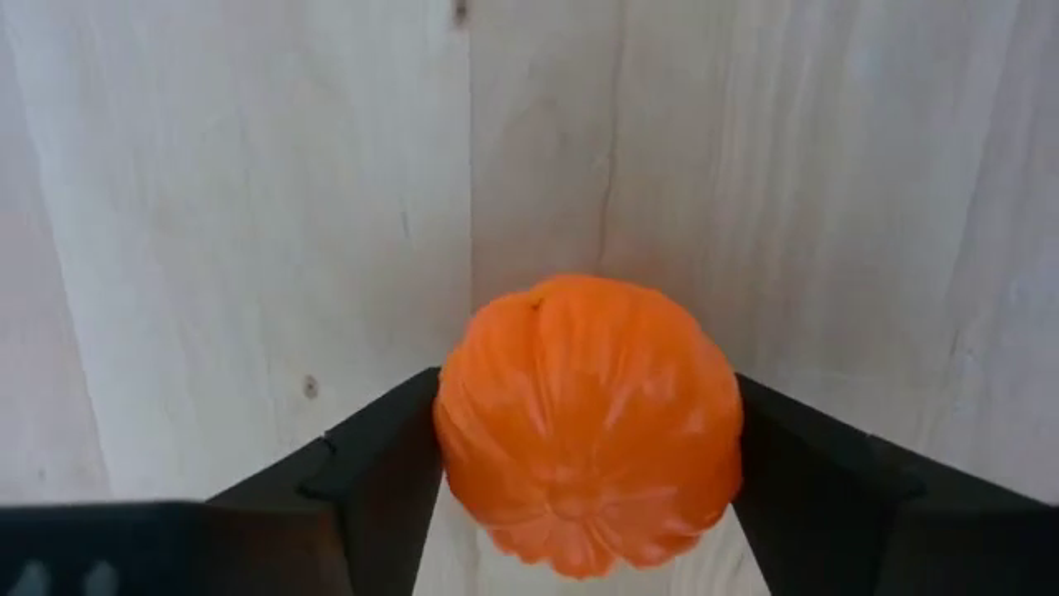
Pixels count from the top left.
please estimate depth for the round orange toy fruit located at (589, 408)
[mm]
76 mm

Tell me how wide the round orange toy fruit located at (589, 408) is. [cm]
4.6 cm

